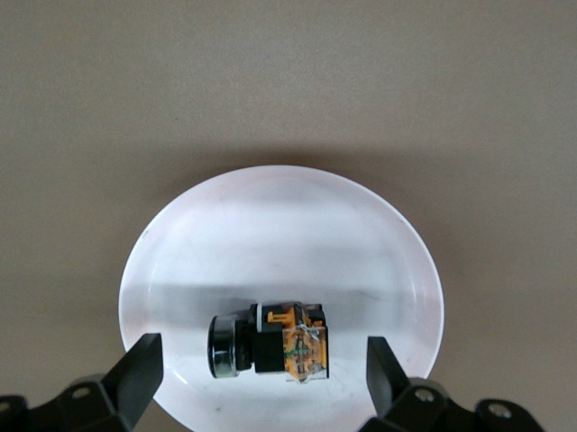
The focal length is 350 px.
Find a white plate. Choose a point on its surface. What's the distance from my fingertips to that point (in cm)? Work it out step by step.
Where the fingertips would meet: at (267, 344), depth ≈ 16.4 cm
White plate: at (265, 234), depth ≈ 20.4 cm
Ahead = object depth - fingertip depth = 20.4 - 16.4 = 4.0 cm
Right of the fingertips ≈ -0.4 cm
Down from the fingertips ≈ -5.0 cm
Distance = √(ahead² + right² + down²) = √(4.0² + (-0.4)² + (-5.0)²) = 6.4 cm
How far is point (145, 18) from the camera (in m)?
0.177
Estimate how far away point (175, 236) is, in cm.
20.1
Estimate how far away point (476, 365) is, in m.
0.225
